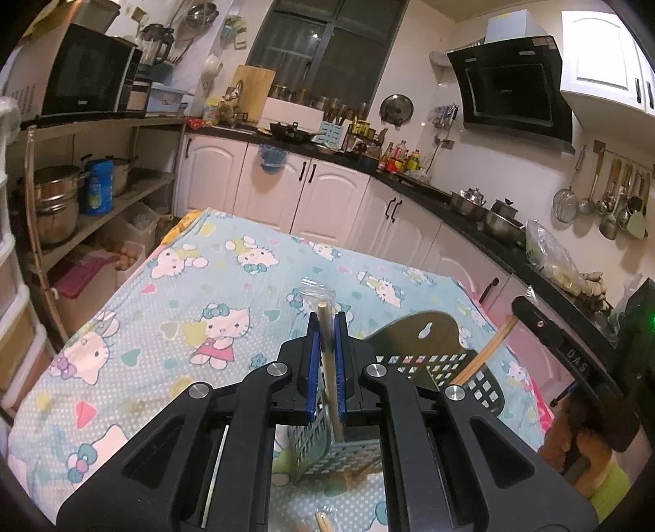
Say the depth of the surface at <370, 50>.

I'd estimate 167.0cm.

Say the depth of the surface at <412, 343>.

I'd estimate 19.2cm.

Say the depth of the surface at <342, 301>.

I'd estimate 45.2cm.

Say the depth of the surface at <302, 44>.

I'd estimate 163.5cm.

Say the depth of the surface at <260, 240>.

I'd estimate 55.7cm.

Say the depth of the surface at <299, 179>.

I'd estimate 155.5cm.

